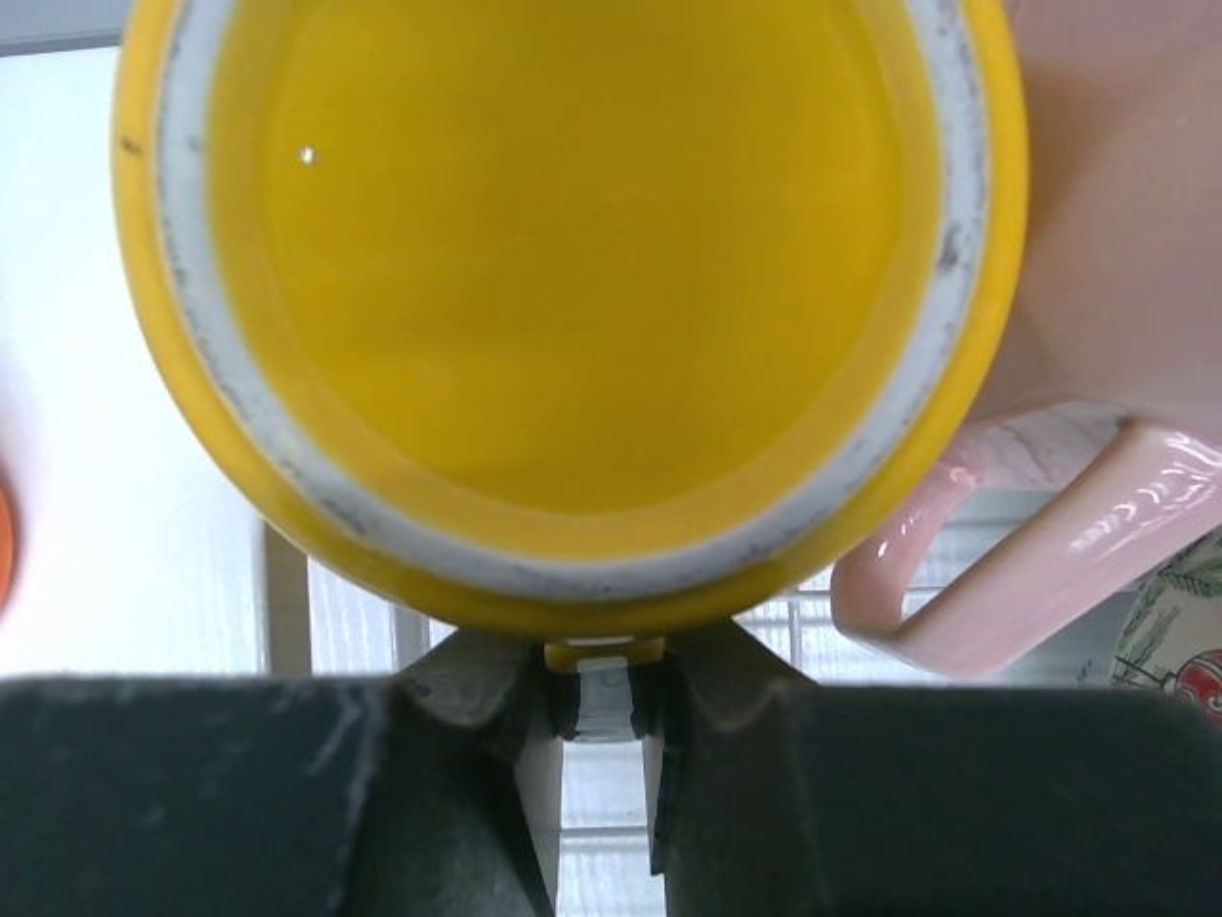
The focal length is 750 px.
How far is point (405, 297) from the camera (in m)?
0.08
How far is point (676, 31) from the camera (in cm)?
7.7
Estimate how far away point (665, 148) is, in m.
0.08
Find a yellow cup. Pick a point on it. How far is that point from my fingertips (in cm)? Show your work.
Where the fingertips would meet: at (606, 552), depth: about 14.9 cm
Yellow cup: at (575, 314), depth: about 8.3 cm
Forward = object depth - fingertip depth = 8.3 - 14.9 = -6.6 cm
Right of the fingertips: about -0.3 cm
Down from the fingertips: about -3.4 cm
Distance = sqrt(forward^2 + right^2 + down^2) = sqrt((-6.6)^2 + (-0.3)^2 + (-3.4)^2) = 7.4 cm
